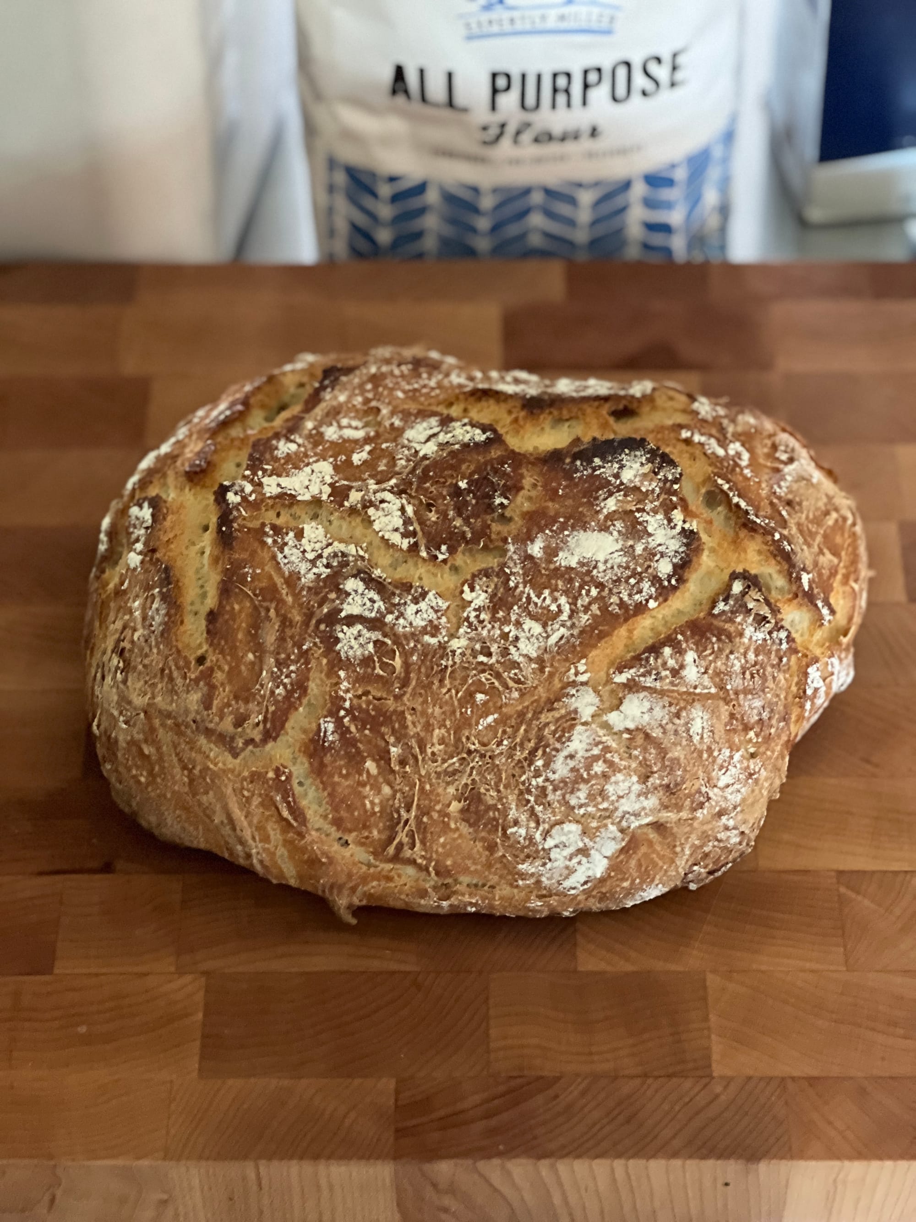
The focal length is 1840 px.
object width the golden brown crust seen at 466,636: 9.4 in.
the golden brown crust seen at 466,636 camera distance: 22.3 in.
